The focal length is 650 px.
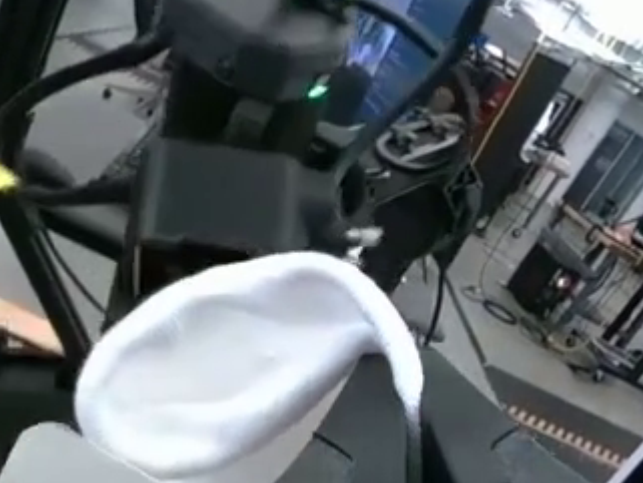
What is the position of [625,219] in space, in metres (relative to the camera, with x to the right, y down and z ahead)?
(2.354, -0.165, 5.032)

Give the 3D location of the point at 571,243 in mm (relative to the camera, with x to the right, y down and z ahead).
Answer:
(1946, 21, 5058)

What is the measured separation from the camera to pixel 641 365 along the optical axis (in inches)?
171.89

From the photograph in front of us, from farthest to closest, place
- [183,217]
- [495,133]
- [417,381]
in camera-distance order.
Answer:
[495,133]
[183,217]
[417,381]

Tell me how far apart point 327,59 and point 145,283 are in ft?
0.32

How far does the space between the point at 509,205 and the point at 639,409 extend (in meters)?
1.92

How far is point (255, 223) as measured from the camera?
17.9 centimetres

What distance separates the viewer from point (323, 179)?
0.19 m

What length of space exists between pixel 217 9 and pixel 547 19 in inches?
215.85

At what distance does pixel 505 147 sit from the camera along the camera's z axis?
4.59 meters

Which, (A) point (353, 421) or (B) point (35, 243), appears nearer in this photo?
(A) point (353, 421)

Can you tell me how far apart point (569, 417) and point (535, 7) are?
321.4 centimetres

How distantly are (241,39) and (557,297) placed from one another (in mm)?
4975

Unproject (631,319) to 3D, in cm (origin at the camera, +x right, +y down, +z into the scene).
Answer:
(216.7, 54.9, 450.5)

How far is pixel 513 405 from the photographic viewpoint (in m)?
3.35

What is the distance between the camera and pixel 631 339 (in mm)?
4514

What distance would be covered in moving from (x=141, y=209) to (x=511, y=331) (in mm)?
4493

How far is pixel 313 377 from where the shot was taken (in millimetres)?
110

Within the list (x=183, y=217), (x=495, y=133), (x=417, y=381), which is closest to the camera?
(x=417, y=381)

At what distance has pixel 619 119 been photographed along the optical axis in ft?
16.71

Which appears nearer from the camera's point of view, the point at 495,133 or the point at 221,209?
the point at 221,209

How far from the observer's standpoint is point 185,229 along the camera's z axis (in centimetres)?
17.6

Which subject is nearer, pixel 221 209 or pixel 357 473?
pixel 357 473
